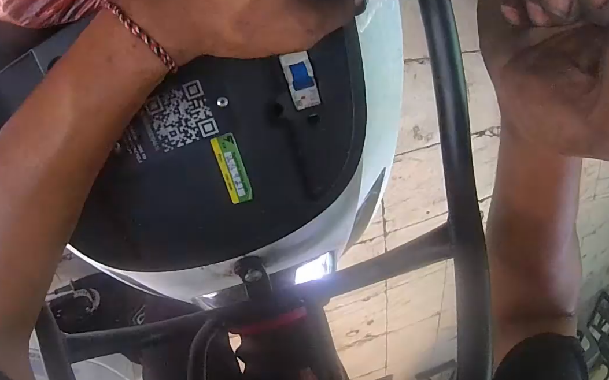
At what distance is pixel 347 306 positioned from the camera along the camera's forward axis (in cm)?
143.8

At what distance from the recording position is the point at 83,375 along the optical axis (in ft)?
1.768

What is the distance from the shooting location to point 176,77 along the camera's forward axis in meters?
0.197

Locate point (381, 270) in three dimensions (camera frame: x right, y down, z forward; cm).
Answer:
(6.7, 6.7, 29.5)

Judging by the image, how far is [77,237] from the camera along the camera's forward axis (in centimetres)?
22.4

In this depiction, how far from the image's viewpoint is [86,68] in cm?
12.7

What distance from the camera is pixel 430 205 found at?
4.322ft

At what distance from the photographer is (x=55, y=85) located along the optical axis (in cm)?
12.7

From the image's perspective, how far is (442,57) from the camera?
20.6cm

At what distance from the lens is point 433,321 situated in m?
1.696
